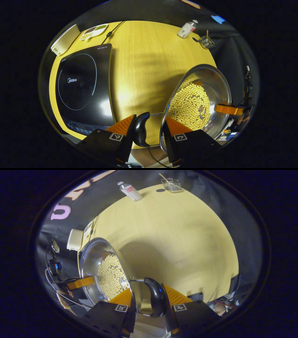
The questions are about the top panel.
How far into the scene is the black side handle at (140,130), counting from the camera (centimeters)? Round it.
I'd say 10 centimeters.

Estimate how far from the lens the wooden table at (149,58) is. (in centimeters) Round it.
Roughly 25 centimeters from the viewpoint.

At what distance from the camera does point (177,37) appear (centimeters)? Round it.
Close to 32 centimeters.

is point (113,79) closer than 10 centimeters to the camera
no

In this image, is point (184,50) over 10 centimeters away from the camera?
yes

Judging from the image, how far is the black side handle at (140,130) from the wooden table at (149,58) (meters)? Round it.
My estimate is 0.25 meters.

